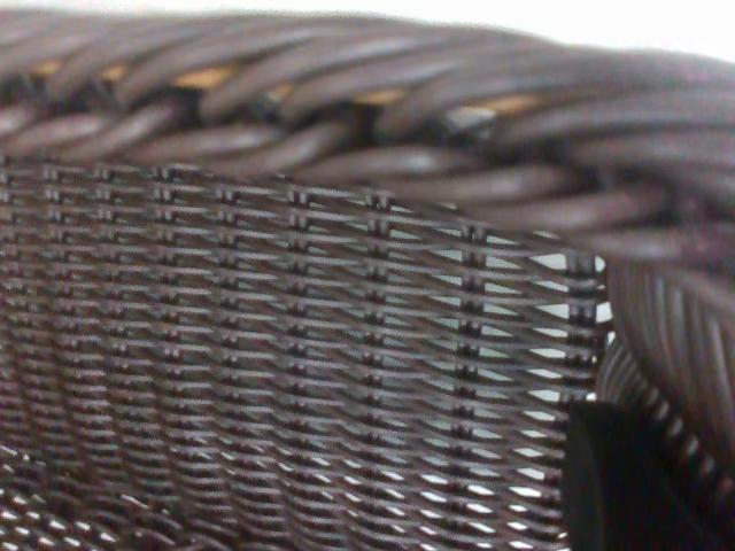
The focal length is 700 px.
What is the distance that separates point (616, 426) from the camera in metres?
0.11

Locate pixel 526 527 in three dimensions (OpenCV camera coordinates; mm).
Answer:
(52, 78, 222)

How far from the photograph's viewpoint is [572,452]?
0.12 m

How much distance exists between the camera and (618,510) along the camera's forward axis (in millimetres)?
91

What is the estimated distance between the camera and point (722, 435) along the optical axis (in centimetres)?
11.0

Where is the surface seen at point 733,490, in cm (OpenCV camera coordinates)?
(5.6, 3.2, 10.6)

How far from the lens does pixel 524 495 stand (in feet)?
0.72

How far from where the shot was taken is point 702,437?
0.11 m

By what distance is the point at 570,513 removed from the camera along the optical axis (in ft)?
0.39

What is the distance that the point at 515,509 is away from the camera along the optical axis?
0.726 feet
